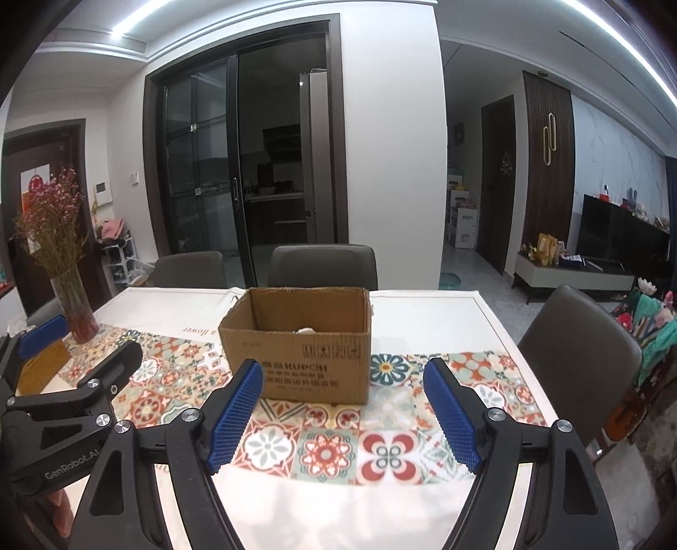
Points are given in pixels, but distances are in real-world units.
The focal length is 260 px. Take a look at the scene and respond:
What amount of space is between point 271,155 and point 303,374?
373.7 cm

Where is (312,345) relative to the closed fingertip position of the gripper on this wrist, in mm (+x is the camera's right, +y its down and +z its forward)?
(-43, 39, 229)

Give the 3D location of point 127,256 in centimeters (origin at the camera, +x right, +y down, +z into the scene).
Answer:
(-183.0, -29.7, 164.3)

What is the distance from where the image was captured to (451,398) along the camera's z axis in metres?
0.088

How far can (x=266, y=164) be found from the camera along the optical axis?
3.401 metres

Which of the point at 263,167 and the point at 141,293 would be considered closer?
the point at 141,293

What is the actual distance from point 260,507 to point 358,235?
148.2 cm

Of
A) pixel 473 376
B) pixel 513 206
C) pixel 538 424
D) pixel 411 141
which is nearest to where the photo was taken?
pixel 538 424

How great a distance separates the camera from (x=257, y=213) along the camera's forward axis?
11.393 ft

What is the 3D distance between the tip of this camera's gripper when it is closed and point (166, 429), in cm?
8.9

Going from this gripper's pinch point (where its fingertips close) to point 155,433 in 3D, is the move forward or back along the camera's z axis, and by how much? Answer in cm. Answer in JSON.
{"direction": "back", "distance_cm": 6.5}

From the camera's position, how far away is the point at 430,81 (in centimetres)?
108.5

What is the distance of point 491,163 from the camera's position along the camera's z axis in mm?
2694

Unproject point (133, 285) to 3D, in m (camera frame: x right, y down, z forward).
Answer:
(-1.670, -0.049, 1.592)

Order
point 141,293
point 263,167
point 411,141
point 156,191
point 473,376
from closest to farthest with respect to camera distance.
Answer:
1. point 473,376
2. point 141,293
3. point 411,141
4. point 156,191
5. point 263,167

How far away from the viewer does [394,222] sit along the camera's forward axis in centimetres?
150.9

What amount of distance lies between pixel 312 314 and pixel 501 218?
302.3 centimetres

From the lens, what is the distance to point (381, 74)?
110.3 cm

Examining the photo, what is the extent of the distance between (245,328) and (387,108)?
1.402m

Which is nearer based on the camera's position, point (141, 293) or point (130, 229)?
point (141, 293)

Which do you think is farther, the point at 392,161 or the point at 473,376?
the point at 392,161

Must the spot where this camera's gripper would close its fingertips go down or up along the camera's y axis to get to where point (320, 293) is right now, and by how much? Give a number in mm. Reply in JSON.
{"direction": "up", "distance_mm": 32}

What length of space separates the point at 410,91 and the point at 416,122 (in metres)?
0.200

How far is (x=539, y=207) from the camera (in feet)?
6.399

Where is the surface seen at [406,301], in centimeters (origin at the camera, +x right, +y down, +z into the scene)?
(18.2, 2.8, 73.2)

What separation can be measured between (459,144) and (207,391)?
4.468 m

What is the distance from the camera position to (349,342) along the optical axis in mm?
350
